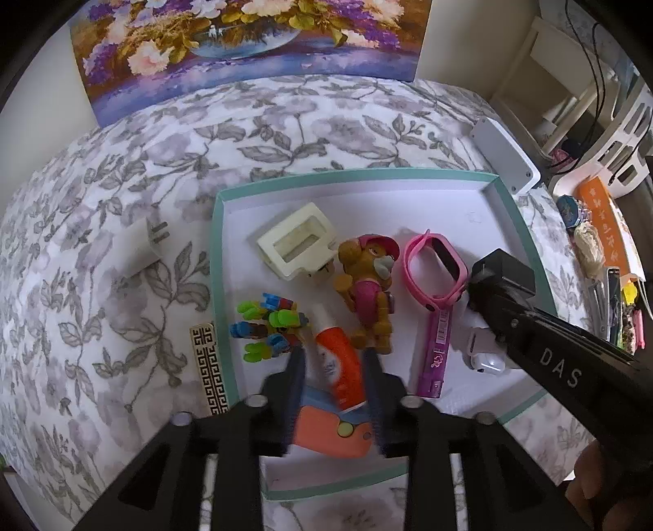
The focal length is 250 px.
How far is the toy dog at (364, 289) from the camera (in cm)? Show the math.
True size ≈ 7.5 cm
Endpoints: (359, 348), (369, 234)
Apparent size = √((369 − 359)² + (348 − 234)²) = 114 px
Depth = focal length × true size / apparent size = 250 × 7.5 / 114 = 16.4 cm
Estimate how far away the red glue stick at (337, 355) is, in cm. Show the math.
True size ≈ 2.1 cm
Endpoints: (322, 360), (354, 350)
Apparent size = √((354 − 322)² + (360 − 350)²) = 34 px
Depth = focal length × true size / apparent size = 250 × 2.1 / 34 = 15.4 cm
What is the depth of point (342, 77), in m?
0.295
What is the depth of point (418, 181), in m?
0.215
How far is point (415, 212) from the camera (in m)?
0.218
